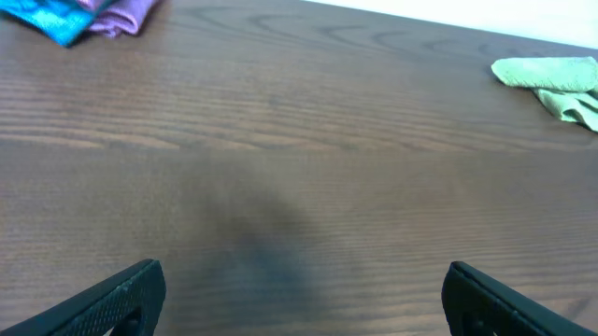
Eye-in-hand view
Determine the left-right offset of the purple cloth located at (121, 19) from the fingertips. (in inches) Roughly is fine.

8 in to the left

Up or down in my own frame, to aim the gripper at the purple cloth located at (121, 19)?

up

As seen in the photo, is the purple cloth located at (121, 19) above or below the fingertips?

above

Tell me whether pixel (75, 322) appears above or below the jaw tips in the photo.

below

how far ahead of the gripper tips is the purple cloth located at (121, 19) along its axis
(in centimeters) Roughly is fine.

30 cm

